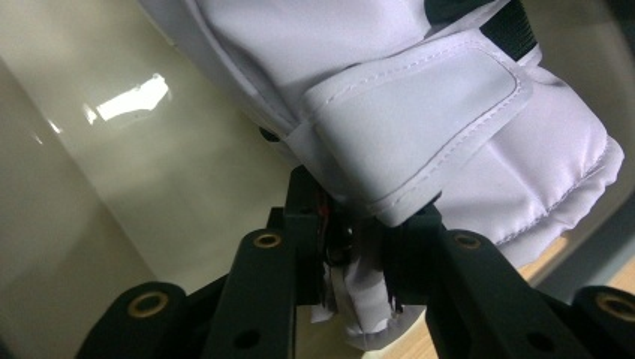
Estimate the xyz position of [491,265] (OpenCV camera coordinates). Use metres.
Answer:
(0.035, 0.017, 0.065)

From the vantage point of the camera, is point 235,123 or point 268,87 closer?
point 268,87

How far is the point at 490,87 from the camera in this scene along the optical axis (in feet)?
0.27

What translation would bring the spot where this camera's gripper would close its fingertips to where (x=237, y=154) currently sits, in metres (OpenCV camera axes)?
(-0.047, -0.019, 0.039)

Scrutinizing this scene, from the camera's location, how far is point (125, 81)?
139 millimetres

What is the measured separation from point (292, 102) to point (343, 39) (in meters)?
0.02

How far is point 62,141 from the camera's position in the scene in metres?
0.13

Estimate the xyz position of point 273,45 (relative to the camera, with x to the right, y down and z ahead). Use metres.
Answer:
(-0.010, -0.030, 0.072)

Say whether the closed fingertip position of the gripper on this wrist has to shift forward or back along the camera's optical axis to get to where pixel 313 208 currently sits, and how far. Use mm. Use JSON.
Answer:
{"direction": "back", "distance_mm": 35}

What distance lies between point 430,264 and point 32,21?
17.3 centimetres

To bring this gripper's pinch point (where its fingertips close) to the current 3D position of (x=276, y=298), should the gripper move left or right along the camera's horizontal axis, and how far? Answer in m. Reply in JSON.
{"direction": "left", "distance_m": 0.017}

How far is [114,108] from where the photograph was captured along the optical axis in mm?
138

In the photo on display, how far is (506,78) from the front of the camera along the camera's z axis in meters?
0.08

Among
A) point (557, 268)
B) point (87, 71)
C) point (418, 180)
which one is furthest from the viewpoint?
point (557, 268)

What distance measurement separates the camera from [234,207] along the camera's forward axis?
5.98 inches

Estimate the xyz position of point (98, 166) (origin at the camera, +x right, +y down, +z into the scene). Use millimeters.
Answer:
(-92, -5, 135)

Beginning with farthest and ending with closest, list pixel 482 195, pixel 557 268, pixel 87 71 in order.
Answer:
pixel 557 268, pixel 87 71, pixel 482 195

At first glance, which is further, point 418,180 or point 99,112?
point 99,112

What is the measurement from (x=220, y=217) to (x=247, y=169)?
0.03m

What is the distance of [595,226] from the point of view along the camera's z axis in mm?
206

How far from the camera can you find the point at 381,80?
7.2cm

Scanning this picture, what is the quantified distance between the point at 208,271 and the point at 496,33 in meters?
0.14

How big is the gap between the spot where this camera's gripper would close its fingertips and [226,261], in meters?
0.07

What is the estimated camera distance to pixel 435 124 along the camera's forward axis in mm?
75

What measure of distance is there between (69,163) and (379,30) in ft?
0.43

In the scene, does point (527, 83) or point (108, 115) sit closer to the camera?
point (527, 83)

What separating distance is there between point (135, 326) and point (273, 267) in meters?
0.03
